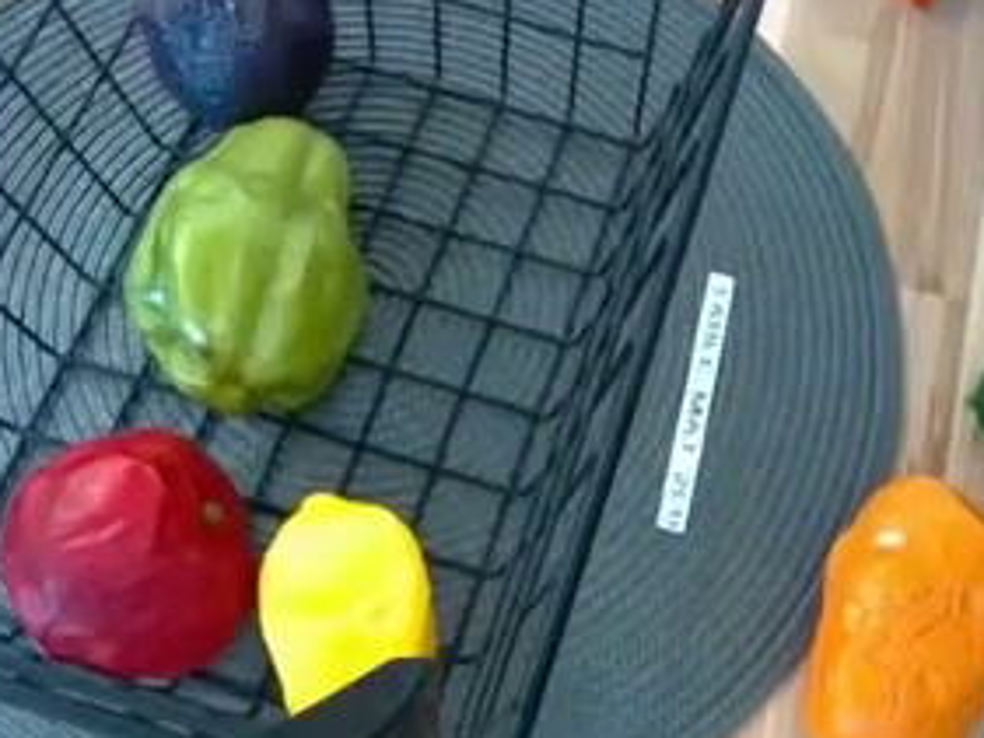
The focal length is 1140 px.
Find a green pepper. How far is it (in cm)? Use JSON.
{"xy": [253, 260], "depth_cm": 31.7}
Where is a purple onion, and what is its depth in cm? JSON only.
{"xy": [236, 29], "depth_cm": 34.9}
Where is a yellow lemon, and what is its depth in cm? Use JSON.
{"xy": [341, 596], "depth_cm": 30.1}
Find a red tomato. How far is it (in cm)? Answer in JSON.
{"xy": [124, 547], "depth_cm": 28.8}
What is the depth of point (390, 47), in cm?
41.6
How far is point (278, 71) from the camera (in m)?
0.358
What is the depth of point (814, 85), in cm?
42.8
